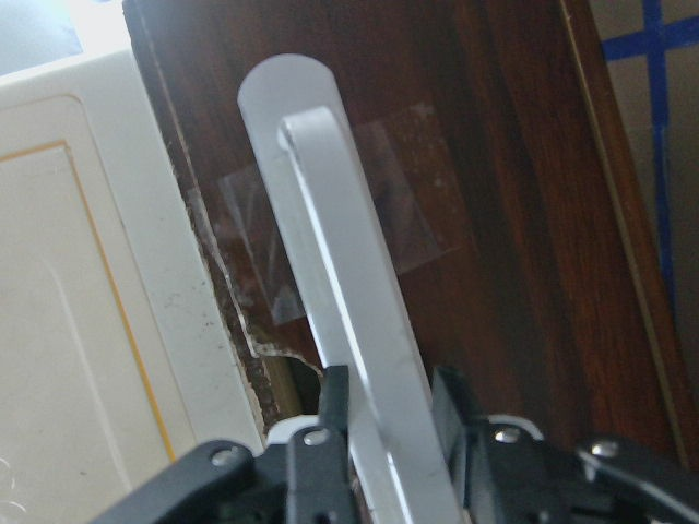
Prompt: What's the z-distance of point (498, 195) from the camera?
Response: 23.8 cm.

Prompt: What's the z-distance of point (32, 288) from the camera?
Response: 21.7 cm.

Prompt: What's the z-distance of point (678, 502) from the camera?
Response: 8.8 cm.

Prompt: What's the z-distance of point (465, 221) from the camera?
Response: 23.7 cm.

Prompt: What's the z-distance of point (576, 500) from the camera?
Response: 9.9 cm.

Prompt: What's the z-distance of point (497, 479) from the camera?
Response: 9.5 cm.

